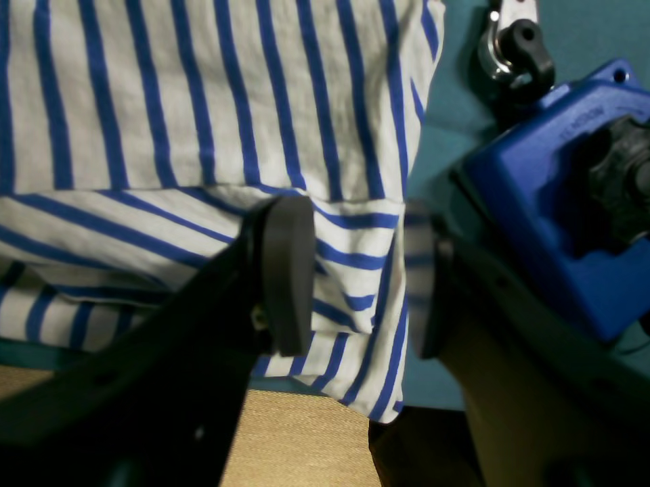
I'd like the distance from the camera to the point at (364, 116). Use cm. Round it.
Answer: ~16 cm.
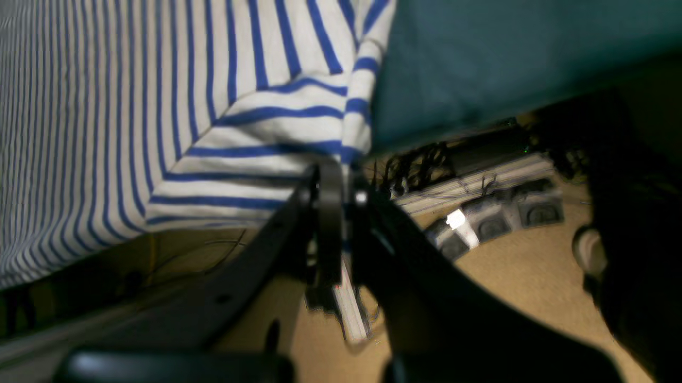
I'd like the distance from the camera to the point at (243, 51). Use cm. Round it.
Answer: ~21 cm.
